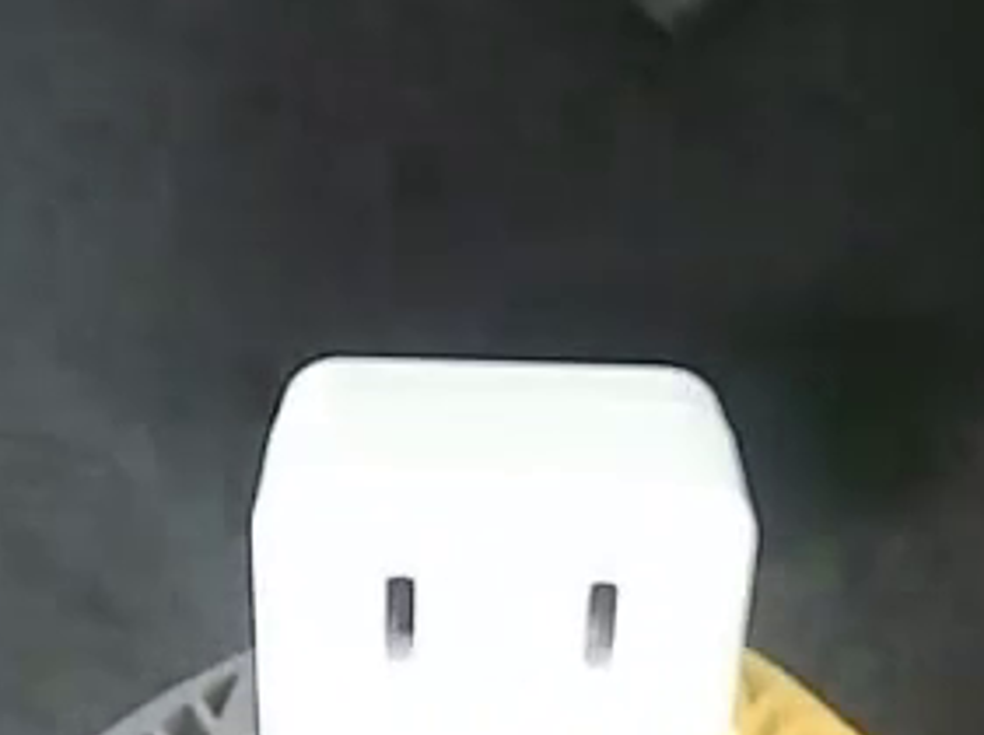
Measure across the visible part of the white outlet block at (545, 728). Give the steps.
True span ≈ 3.3 cm
Opposite edges: (260, 728), (730, 728)
Span in pixels = 730 - 260 = 470 px
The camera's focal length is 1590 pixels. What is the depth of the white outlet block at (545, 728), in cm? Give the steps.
Distance = focal length * true span / span in pixels = 1590 * 3.3 / 470 = 11.2 cm
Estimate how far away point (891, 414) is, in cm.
13.6
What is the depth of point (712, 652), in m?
0.11
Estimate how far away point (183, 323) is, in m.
0.14
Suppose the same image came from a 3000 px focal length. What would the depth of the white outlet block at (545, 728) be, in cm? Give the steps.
Distance = focal length * true span / span in pixels = 3000 * 3.3 / 470 = 21.1 cm
